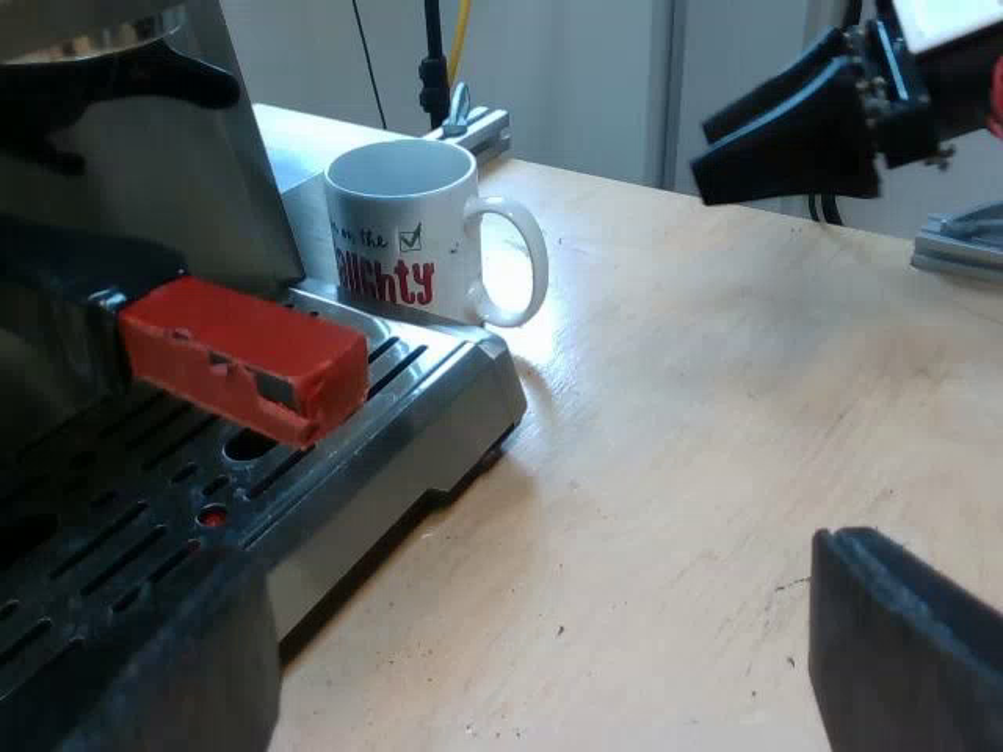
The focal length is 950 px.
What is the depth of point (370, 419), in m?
0.386
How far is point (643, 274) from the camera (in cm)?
59.4
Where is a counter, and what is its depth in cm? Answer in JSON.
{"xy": [706, 470], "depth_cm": 44.0}
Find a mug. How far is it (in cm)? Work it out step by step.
Pixel: (411, 235)
Endpoints: (331, 231), (539, 231)
Apparent span = 539 - 331 = 208 px
Physical span: about 10.9 cm
Distance from the camera = focal length * physical span / apparent span = 950 * 10.9 / 208 = 49.8 cm
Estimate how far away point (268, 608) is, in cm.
12.1
